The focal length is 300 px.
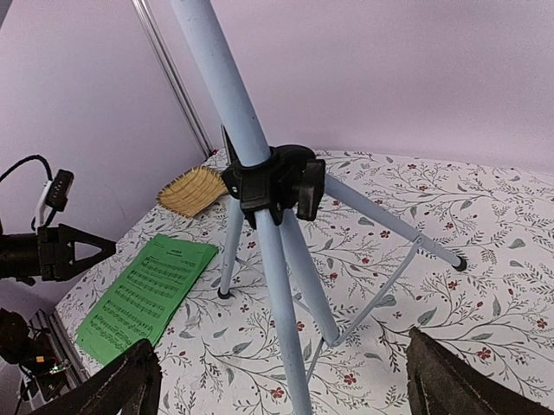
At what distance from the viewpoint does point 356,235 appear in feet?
1.54

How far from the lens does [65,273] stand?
0.27 meters

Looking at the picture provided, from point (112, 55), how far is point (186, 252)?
0.59 m

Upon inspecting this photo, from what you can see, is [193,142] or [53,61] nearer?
[53,61]

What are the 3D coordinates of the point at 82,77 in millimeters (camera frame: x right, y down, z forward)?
(-513, -337, 605)

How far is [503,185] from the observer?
0.43 meters

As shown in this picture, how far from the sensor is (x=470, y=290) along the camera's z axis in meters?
0.32

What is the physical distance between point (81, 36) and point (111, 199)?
0.46 metres

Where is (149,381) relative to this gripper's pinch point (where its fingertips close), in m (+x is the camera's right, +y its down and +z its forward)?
(-0.047, 0.010, -0.008)

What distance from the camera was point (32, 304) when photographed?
56.5 centimetres

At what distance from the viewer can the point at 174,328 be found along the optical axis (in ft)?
1.42

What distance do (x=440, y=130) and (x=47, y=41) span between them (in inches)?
37.01

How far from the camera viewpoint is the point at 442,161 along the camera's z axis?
541 millimetres

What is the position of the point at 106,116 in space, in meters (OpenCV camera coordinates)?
(-0.470, -0.244, 0.686)

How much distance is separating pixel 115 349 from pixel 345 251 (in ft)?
1.42

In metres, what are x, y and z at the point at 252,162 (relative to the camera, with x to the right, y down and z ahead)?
(-0.015, -0.024, 0.165)

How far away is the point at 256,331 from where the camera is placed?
389 millimetres

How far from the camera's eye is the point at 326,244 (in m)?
0.48

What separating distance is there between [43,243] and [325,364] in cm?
36.7

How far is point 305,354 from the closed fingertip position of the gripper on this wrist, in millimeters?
283

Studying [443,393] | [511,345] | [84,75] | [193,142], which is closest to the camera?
[443,393]

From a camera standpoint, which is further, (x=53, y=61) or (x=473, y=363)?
(x=53, y=61)

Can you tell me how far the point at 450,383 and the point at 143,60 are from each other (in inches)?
37.05

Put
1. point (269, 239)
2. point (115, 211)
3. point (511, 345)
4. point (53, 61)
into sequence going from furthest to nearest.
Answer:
1. point (115, 211)
2. point (53, 61)
3. point (511, 345)
4. point (269, 239)

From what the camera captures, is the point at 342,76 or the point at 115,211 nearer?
the point at 342,76

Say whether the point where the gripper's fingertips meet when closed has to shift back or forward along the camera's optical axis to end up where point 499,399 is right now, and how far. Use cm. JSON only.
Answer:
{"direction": "back", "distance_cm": 4.7}

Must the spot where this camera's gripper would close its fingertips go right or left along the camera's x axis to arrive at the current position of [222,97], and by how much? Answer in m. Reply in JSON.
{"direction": "left", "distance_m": 0.030}
